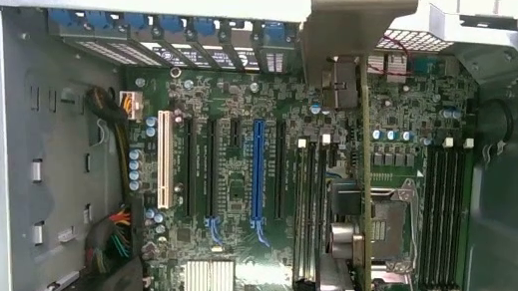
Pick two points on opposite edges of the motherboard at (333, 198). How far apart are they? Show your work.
Real size ≈ 30.7 cm
Opposite edges: (145, 211), (470, 190)
Size in the image = √((470 − 145)² + (211 − 190)²) = 326 px
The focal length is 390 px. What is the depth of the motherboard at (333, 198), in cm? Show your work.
Depth = focal length × real size / size in the image = 390 × 30.7 / 326 = 36.7 cm
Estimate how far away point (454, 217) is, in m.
0.382
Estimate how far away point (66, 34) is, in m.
0.236
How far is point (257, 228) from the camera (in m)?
0.365
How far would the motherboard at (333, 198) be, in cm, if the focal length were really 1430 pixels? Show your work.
Depth = focal length × real size / size in the image = 1430 × 30.7 / 326 = 134.7 cm
